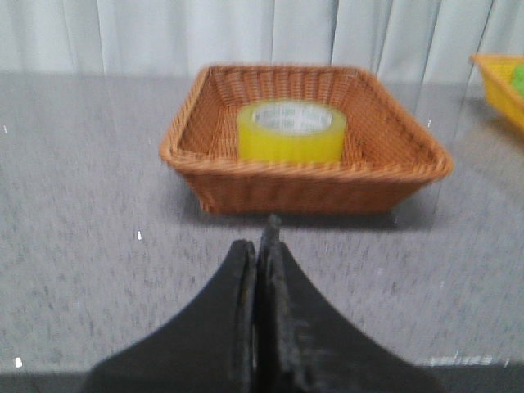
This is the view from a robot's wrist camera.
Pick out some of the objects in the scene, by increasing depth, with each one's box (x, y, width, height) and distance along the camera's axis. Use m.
yellow tape roll: [237, 100, 109, 63]; 0.367 m
brown wicker basket: [160, 66, 293, 148]; 0.415 m
yellow basket: [471, 54, 53, 78]; 0.641 m

